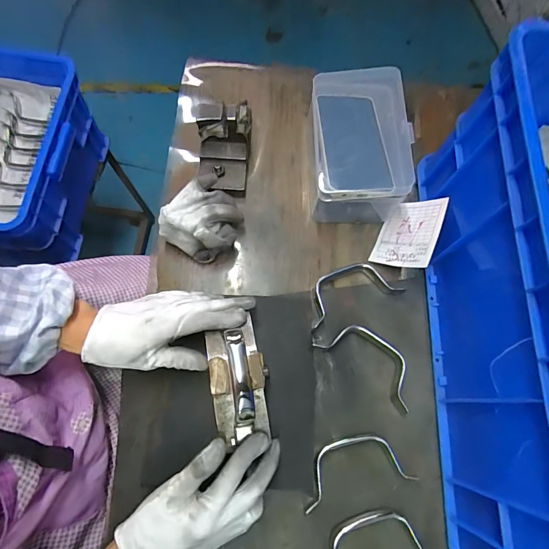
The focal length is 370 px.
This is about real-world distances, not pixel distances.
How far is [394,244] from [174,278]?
0.931ft

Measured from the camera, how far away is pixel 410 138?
45.7cm

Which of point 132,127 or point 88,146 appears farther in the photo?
point 132,127

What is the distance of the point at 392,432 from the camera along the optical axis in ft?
1.421

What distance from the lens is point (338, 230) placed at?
0.505m

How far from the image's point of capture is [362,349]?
0.447m

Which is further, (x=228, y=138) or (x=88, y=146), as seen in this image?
(x=88, y=146)

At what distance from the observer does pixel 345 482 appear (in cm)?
40.9

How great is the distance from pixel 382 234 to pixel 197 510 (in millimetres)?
378

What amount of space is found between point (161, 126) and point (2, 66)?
994mm

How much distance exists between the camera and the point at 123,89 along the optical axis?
1.583 metres

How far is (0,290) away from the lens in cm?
34.5

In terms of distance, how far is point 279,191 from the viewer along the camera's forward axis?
51.0cm

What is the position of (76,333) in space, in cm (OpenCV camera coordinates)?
(-19.3, 5.8, 36.6)

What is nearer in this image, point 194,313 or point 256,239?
point 194,313

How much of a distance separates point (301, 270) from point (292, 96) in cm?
28.7

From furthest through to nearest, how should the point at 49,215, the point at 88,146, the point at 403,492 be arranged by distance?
1. the point at 88,146
2. the point at 49,215
3. the point at 403,492

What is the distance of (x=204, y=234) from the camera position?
424mm

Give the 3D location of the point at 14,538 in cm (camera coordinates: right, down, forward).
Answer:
(-23.8, 24.1, 34.2)

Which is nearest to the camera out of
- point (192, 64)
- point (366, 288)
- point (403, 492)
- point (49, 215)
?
point (403, 492)

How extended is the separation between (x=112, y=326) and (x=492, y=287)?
45.0 cm

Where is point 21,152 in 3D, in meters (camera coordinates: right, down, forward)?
(-0.480, -0.231, 0.711)

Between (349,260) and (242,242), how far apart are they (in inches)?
5.52
